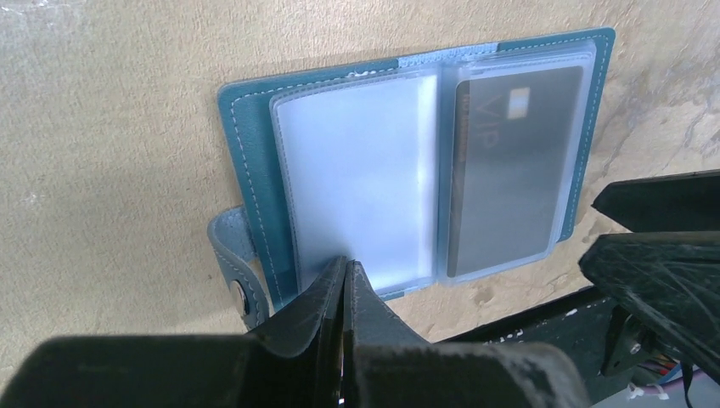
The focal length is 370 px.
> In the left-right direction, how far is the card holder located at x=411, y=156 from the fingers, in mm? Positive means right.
25
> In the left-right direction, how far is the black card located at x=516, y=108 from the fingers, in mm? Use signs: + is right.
65
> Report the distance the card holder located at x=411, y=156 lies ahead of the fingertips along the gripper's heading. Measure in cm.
2.3
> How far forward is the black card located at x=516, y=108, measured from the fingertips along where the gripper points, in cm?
3.7
